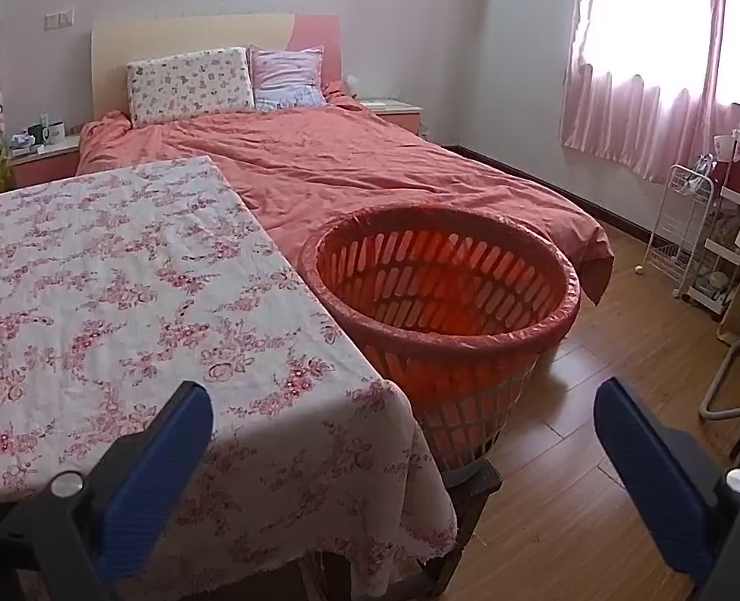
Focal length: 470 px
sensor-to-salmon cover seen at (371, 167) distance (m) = 1.57
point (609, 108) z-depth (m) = 2.24
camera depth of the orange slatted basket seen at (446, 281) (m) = 0.61
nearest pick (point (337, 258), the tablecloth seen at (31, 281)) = tablecloth seen at (31, 281)
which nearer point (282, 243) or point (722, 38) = point (282, 243)
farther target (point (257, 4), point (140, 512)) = point (257, 4)
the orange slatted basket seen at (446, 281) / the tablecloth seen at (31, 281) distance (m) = 0.49
